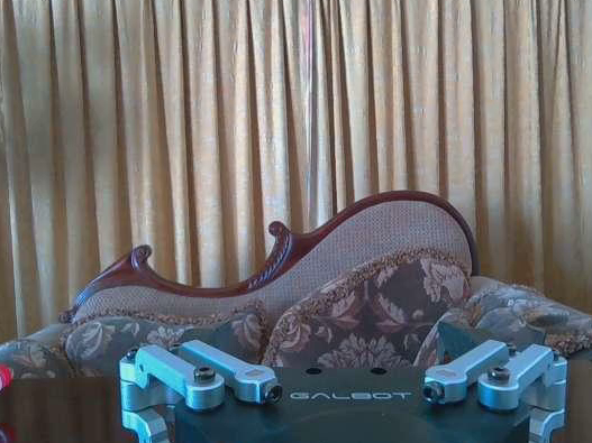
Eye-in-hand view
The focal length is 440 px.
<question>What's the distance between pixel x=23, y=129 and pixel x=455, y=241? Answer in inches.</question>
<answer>Straight line: 87.1 inches.</answer>
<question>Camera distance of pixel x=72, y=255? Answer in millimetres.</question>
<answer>Maybe 2388 millimetres.</answer>
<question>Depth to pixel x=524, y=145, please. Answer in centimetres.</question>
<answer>It's about 230.1 centimetres away.</answer>
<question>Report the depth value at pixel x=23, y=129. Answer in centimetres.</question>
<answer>That's 233.4 centimetres.</answer>
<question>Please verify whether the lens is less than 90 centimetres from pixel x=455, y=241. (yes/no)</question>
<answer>no</answer>
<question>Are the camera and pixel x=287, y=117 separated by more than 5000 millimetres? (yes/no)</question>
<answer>no</answer>
